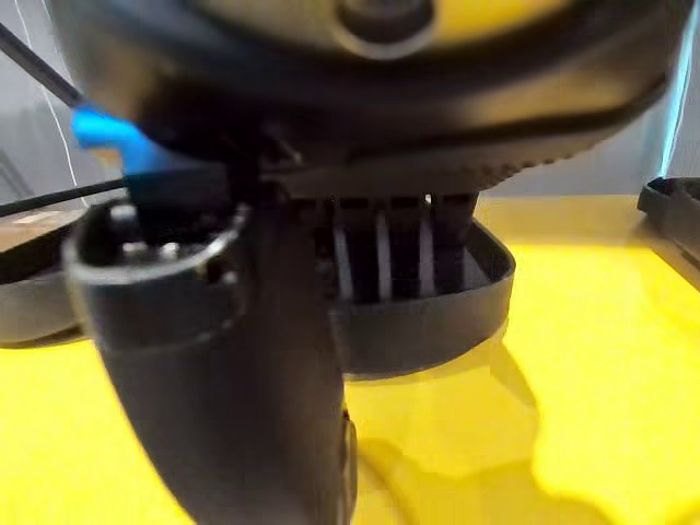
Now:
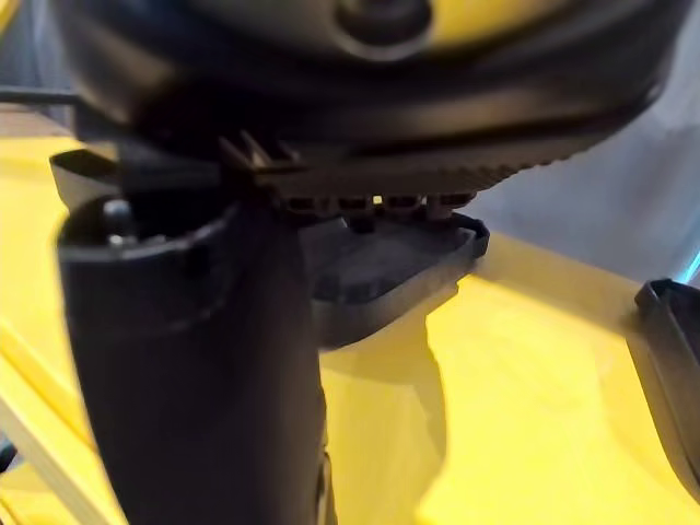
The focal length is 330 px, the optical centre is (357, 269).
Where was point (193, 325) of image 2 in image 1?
on the gripper
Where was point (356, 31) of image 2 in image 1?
on the gripper
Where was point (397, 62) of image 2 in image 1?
on the gripper
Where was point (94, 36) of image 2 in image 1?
on the gripper
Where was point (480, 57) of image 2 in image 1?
on the gripper
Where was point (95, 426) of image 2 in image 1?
on the gripper
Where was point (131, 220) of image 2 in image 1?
on the gripper
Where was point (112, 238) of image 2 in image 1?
on the gripper
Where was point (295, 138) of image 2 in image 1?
on the gripper
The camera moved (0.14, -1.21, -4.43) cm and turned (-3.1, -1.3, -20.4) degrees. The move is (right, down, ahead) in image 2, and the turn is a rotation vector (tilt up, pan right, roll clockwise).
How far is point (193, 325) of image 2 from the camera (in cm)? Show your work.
Same point in image 1: it moves with the camera, so can't triangulate
Depth ≈ 4.6 cm
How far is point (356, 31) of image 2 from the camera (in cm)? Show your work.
Same point in image 1: it moves with the camera, so can't triangulate
Depth ≈ 4.3 cm
